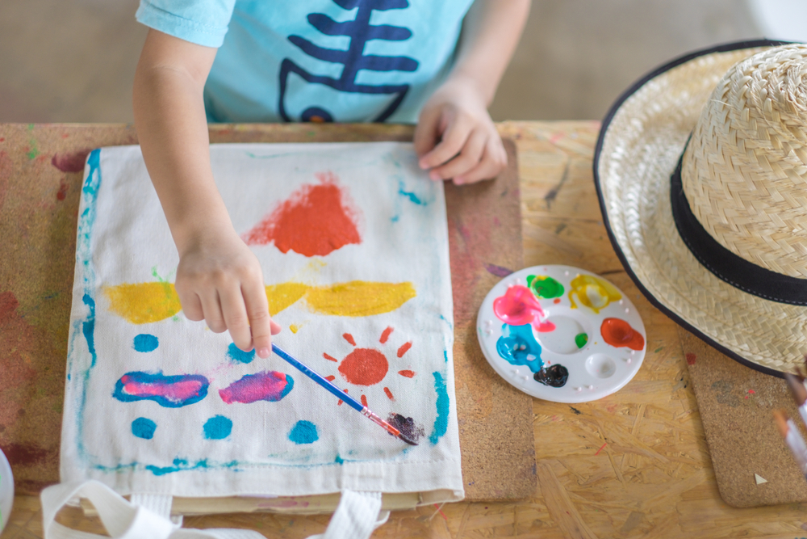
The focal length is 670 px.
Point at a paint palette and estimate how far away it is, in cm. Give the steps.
Position in the image: (562, 334)
Edges: (479, 313), (644, 355)
Size in the image = sqrt((644 - 479)^2 + (355 - 313)^2) = 170 px
Physical size ≈ 17.0 cm
Depth = focal length * physical size / size in the image = 670 * 17.0 / 170 = 67.0 cm
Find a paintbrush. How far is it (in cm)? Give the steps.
Position in the image: (341, 394)
Edges: (272, 346), (416, 444)
Size in the image = sqrt((416 - 272)^2 + (444 - 346)^2) = 174 px
Physical size ≈ 16.2 cm
Depth = focal length * physical size / size in the image = 670 * 16.2 / 174 = 62.4 cm
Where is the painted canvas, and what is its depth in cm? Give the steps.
Position in the image: (323, 307)
Edges: (68, 375), (449, 291)
Size in the image = sqrt((449 - 68)^2 + (375 - 291)^2) = 390 px
Physical size ≈ 37.8 cm
Depth = focal length * physical size / size in the image = 670 * 37.8 / 390 = 64.9 cm
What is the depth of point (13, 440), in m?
0.615
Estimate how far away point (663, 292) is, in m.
0.680
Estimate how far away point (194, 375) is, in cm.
63.5
